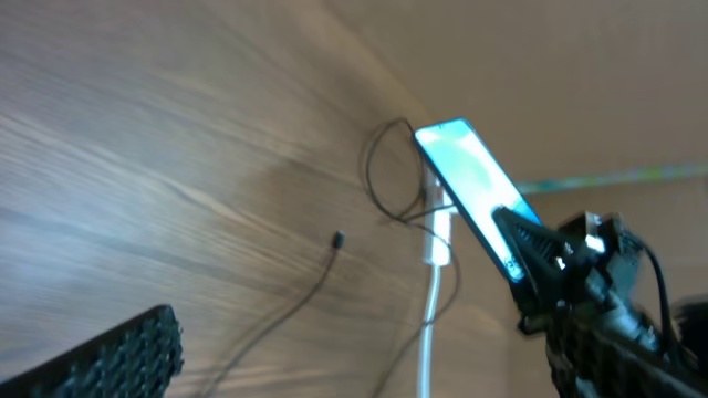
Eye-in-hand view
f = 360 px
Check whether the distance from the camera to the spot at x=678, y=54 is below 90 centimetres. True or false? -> true
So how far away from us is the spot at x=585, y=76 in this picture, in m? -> roughly 0.62 metres
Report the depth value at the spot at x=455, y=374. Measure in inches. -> roughly 29 inches
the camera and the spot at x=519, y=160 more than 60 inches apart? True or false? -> false
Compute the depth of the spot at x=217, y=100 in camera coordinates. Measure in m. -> roughly 0.41 metres
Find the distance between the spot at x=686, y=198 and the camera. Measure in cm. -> roughly 82 centimetres
